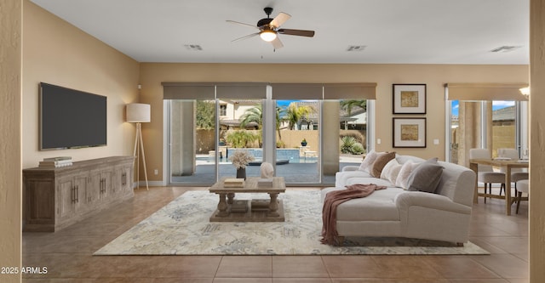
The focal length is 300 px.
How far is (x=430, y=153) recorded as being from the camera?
694cm

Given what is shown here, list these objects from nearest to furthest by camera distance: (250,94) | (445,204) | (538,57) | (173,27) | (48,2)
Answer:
(538,57)
(445,204)
(48,2)
(173,27)
(250,94)

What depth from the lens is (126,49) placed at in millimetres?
5918

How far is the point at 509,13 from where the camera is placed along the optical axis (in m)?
4.11

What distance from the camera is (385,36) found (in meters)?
5.08

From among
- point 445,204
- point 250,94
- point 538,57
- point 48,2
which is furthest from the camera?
point 250,94

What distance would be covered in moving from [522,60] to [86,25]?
845cm

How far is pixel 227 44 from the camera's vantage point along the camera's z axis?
5.56 metres

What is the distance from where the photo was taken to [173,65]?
686 cm

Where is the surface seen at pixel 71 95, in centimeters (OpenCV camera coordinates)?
(-302, -69, 454)

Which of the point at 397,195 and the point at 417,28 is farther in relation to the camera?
the point at 417,28

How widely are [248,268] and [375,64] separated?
5.71 m

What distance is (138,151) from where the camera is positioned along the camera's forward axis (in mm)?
6828

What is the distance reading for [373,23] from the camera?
14.9 ft

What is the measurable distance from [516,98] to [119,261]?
8207 millimetres

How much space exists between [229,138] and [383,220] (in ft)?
17.6

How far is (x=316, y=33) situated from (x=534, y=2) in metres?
3.82

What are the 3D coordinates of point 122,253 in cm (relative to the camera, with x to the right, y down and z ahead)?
(-146, 109, 294)

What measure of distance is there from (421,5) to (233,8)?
245cm

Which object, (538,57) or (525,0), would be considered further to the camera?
(525,0)

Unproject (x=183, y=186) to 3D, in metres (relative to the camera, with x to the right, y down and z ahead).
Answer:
(-2.01, 1.02, 6.83)

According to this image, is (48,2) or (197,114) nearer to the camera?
(48,2)

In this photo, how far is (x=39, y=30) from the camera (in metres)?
3.96
